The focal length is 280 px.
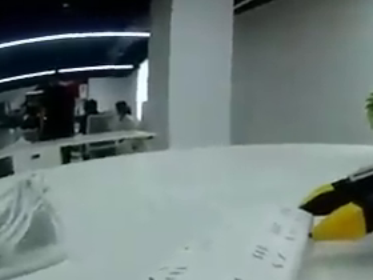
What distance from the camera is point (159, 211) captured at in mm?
362

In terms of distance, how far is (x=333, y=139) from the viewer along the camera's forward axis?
2546 millimetres

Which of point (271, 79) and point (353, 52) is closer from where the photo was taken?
point (353, 52)

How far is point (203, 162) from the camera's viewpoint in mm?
768

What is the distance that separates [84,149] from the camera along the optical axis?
10.737ft

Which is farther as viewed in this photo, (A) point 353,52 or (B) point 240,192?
(A) point 353,52

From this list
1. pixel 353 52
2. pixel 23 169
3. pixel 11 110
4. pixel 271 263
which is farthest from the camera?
pixel 11 110

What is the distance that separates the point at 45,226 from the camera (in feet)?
0.893

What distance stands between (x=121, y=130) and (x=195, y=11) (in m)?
1.900

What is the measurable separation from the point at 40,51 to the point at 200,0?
3.196m

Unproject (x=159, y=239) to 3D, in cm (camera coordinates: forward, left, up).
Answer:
(27.6, 3.0, -10.0)

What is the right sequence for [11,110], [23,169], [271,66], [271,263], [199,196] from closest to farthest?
[271,263]
[199,196]
[23,169]
[271,66]
[11,110]

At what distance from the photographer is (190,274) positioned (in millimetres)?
144

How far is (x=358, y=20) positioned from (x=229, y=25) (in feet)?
4.320

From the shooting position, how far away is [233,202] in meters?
0.392

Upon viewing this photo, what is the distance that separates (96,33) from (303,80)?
10.774 feet

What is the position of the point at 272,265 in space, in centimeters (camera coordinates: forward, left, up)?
(15.8, -5.4, -7.8)

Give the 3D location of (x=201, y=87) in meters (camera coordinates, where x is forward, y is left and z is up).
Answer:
(2.821, -0.138, 0.534)

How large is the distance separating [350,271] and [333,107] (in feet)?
8.952

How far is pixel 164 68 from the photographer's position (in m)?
2.789

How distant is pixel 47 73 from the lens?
4.731 metres

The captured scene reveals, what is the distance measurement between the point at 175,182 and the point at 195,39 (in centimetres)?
248.6

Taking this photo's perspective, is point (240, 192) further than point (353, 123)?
No
